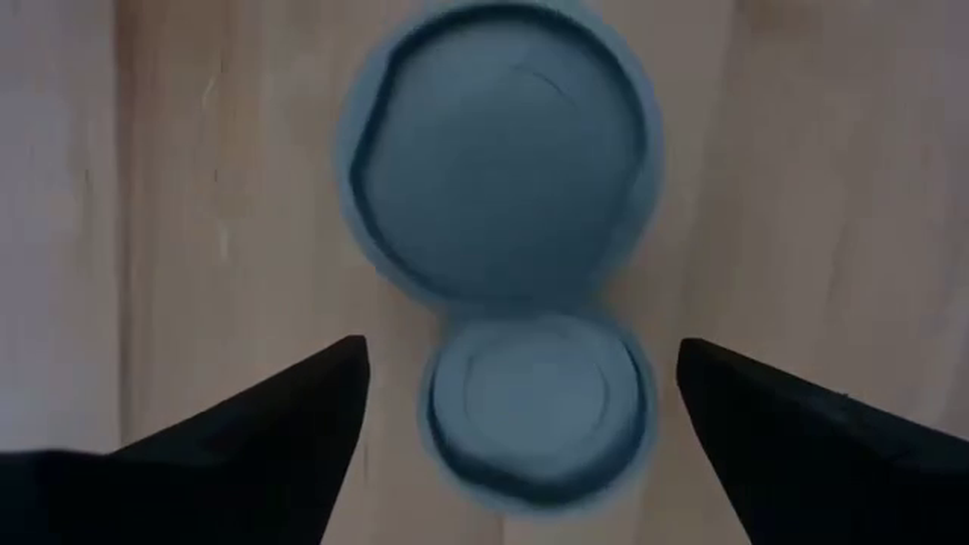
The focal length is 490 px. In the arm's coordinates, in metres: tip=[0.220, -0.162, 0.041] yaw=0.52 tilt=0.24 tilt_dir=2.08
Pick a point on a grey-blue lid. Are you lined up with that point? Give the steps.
Grey-blue lid: pixel (500, 153)
Going straight down, the gripper lands at: (524, 336)
Error right in the picture ≈ -0.008 m
Error up in the picture ≈ 0.045 m
Picture right, in the arm's axes = (cos(yaw), sin(yaw)) = (cos(0.52), sin(0.52)) = (0.868, 0.497)
Picture up, in the arm's axes = (-sin(yaw), cos(yaw)) = (-0.497, 0.868)
Move = error right × picture right + error up × picture up = -0.008 × (0.868, 0.497) + 0.045 × (-0.497, 0.868) = (-0.029, 0.035) m
Target = tip + move = (0.220, -0.162) + (-0.029, 0.035) = (0.191, -0.127) m
Distance to move = √((-0.029)² + 0.035²) = 0.045 m
Lined up (within 0.02 m)? 0.045 ≥ 0.02, so no
